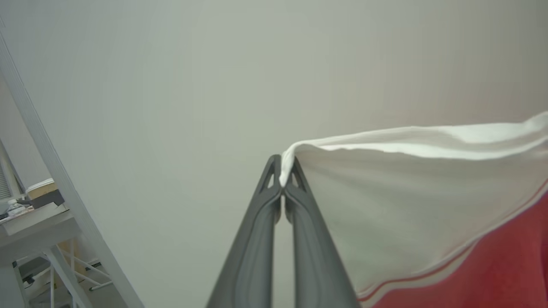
Q1. what is distance of the slanted white post @ 55,170 to the camera
A1. 0.261 metres.

Q2. Please tell me the depth of point 92,131 as seen from the camera.
A2. It's 0.258 metres away.

Q3. Distance between point 185,177 and the slanted white post @ 55,170 please
A3. It comes to 0.167 metres.

Q4. the camera and point 185,177 less than 0.1 metres apart? Yes or no?
A4. no

Q5. Range to point 314,72?
A5. Roughly 0.305 metres from the viewpoint.

Q6. What's the spatial distance between point 221,113 and point 128,30?
A6. About 0.150 metres, straight-line.

Q7. Is the camera more than 0.4 metres away from point 128,30? Yes or no?
A7. no

